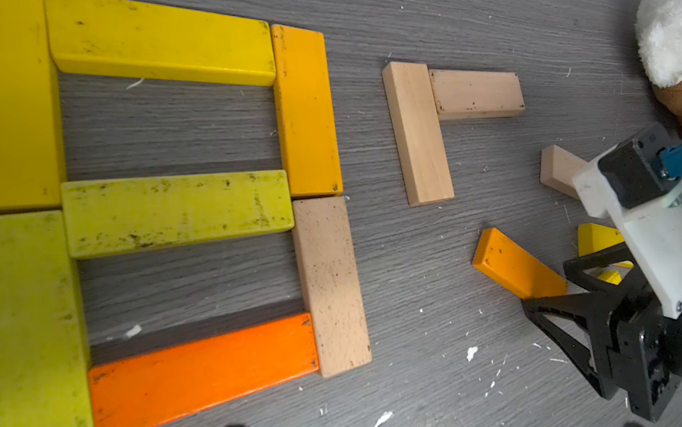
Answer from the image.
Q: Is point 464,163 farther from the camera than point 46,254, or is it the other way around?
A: That's point 464,163.
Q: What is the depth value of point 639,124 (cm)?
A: It's roughly 37.7 centimeters from the lens.
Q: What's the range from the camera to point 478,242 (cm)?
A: It's roughly 26.4 centimeters from the lens.
